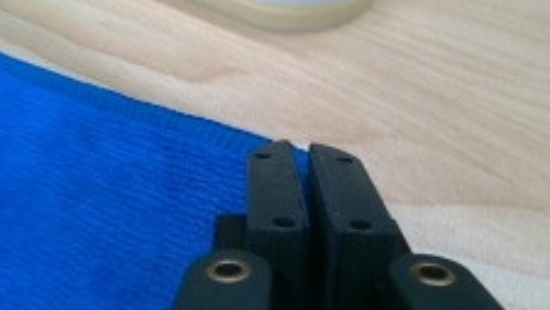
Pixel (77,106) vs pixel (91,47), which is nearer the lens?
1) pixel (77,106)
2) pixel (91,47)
1)
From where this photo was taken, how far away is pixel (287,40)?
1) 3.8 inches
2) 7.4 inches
2)
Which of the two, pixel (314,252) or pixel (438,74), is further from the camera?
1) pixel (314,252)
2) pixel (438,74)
2)
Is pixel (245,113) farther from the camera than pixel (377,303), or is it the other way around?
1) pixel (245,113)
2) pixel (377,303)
1)
